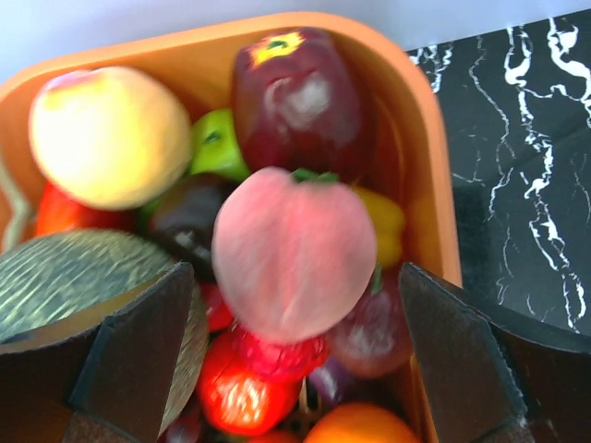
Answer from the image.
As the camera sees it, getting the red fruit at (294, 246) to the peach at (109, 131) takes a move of 8.8 centimetres left, 5.3 centimetres up and 3.2 centimetres forward.
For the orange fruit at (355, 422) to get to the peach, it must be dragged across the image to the left.
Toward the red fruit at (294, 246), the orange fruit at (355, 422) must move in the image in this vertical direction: up.
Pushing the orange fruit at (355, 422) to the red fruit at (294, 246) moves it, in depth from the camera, closer
